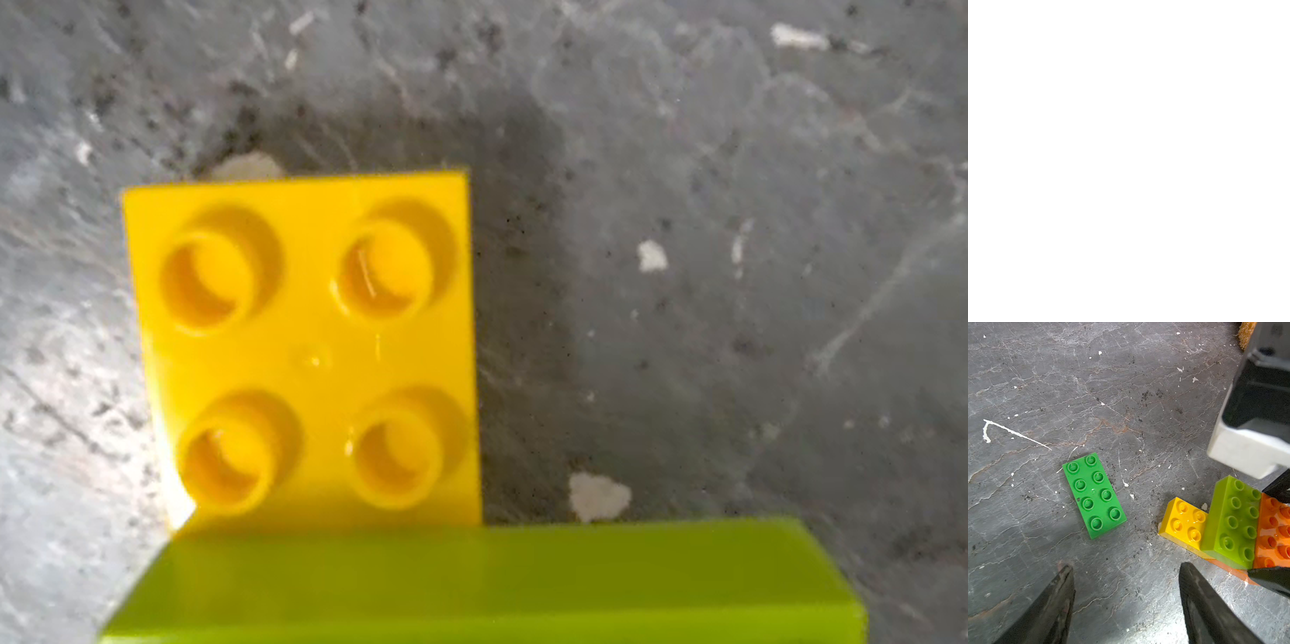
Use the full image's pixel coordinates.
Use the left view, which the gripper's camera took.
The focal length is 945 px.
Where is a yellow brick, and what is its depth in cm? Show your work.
Location: (310, 342)
Opposite edges: (144, 360), (474, 347)
Size in the image = √((474 − 144)² + (360 − 347)²) = 330 px
True size ≈ 3.1 cm
Depth = focal length × true size ÷ size in the image = 945 × 3.1 ÷ 330 = 8.9 cm
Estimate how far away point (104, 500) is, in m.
0.115
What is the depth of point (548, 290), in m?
0.108
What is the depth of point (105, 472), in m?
0.114
